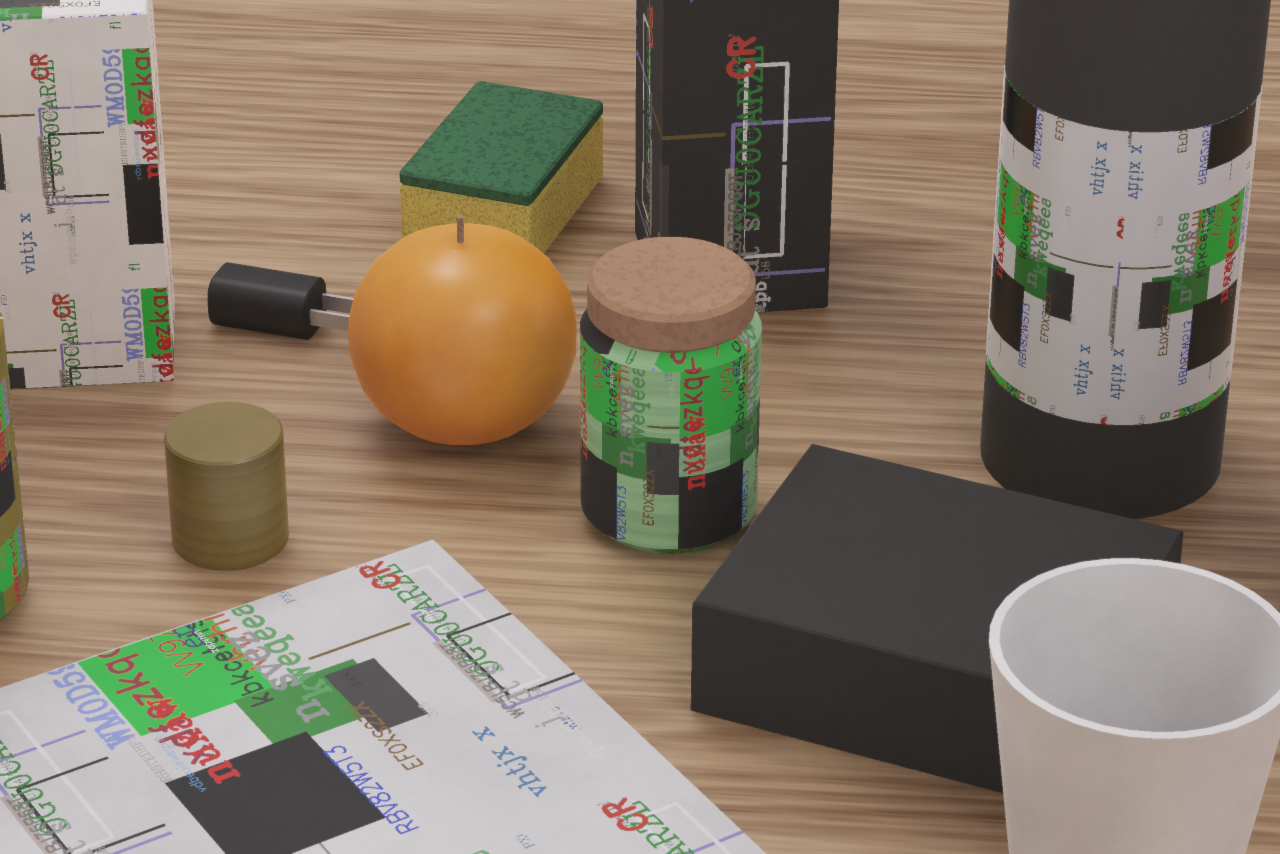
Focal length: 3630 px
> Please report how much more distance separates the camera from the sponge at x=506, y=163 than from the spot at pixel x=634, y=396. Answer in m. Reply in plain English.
Something like 0.21m.
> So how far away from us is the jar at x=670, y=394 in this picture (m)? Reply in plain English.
It's 1.23m away.
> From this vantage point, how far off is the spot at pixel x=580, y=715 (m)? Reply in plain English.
Approximately 1.19m.
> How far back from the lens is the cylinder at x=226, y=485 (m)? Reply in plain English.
The cylinder at x=226, y=485 sits about 1.24m away.
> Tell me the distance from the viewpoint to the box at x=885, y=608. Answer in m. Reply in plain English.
It's 1.17m away.
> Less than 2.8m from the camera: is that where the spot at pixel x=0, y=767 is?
Yes.
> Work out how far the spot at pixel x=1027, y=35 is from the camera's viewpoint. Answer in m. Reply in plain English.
About 1.22m.
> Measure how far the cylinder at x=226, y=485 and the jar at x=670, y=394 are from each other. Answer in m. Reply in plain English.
Estimated: 0.16m.
